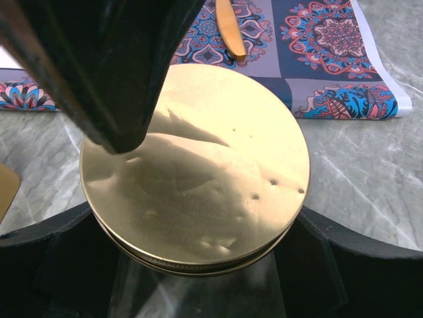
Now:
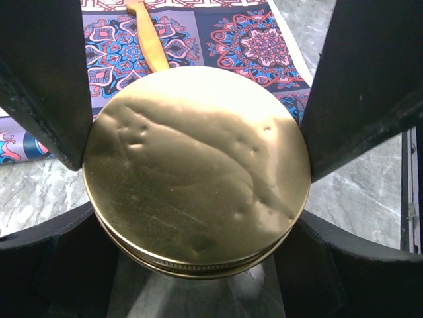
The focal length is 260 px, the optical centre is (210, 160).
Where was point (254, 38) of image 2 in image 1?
[329, 27]
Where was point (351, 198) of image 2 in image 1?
[412, 192]
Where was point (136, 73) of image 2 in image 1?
[211, 47]
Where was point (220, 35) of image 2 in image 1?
[294, 20]
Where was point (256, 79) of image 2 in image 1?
[327, 66]
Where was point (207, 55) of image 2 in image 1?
[280, 39]
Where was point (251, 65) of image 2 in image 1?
[323, 52]
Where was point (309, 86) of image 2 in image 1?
[382, 79]
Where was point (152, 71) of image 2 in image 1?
[227, 46]
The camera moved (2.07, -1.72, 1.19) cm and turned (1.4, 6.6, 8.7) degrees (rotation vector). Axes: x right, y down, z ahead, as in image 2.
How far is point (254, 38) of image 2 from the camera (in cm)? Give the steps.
Match in image 1: (329, 27)
Lens distortion: small
Corrected for the turn = (329, 27) rotated by (-1.4, -6.6, -8.7) degrees = (274, 27)
Shift in x = 274 - 254 = 20 px
Pixels from centre = 274 - 210 = 64 px
Depth = (focal length * move right - pixels from centre * move ahead) / shift = (260 * 2.07 - 64 * 1.19) / 20 = (538.2 - 76.16) / 20 = 462.04 / 20 = 23.1 cm
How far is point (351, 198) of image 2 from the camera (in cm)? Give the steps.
Match in image 1: (412, 192)
Lens distortion: small
Corrected for the turn = (412, 192) rotated by (-1.4, -6.6, -8.7) degrees = (371, 169)
Shift in y = 169 - 198 = -29 px
Pixels from centre = 169 - 160 = 9 px
Depth = (focal length * move down - pixels from centre * move ahead) / shift = (260 * (-1.72) - 9 * 1.19) / (-29) = (-447.2 - 10.71) / (-29) = -457.91 / (-29) = 15.8 cm
